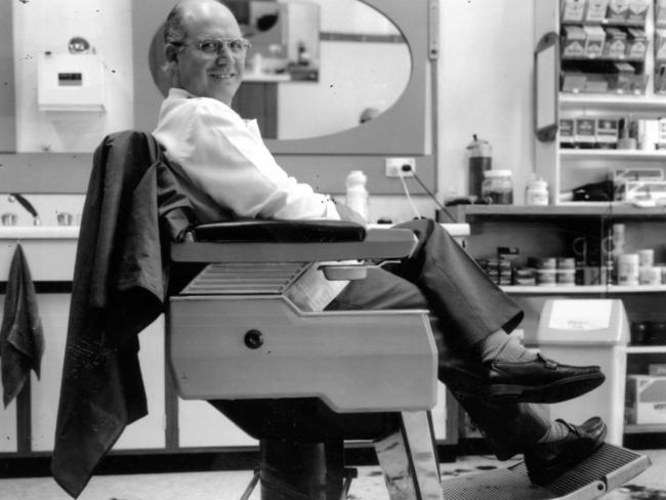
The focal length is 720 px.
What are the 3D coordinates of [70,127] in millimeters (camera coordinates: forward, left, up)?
(3479, 1261, 588)

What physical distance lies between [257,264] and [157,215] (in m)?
0.21

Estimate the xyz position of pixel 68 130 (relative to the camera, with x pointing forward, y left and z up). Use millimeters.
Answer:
(3477, 1270, 573)

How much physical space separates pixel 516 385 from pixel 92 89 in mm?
2531

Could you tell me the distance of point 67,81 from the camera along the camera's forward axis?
332 cm

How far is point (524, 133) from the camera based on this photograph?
3.83 metres

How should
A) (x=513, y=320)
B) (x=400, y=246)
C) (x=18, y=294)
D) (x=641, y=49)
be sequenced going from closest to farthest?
(x=400, y=246)
(x=513, y=320)
(x=18, y=294)
(x=641, y=49)

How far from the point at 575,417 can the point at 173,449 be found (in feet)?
5.46

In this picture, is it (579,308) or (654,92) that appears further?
(654,92)

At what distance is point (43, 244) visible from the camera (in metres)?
2.82

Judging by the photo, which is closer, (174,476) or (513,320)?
(513,320)

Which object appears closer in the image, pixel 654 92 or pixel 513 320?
pixel 513 320

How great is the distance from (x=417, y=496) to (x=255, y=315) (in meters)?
0.50

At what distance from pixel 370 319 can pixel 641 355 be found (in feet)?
9.84

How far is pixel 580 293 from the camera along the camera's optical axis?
11.7 ft

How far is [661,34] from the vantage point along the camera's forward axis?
384 centimetres

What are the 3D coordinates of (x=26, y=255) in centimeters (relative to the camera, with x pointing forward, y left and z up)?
(282, 119, -2)

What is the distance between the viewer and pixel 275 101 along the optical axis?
141 inches

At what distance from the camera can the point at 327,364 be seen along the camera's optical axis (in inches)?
52.4

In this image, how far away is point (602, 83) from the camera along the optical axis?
147 inches

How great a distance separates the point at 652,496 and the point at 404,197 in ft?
5.85

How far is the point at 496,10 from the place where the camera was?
3807mm

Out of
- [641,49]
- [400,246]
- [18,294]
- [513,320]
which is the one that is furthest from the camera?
[641,49]
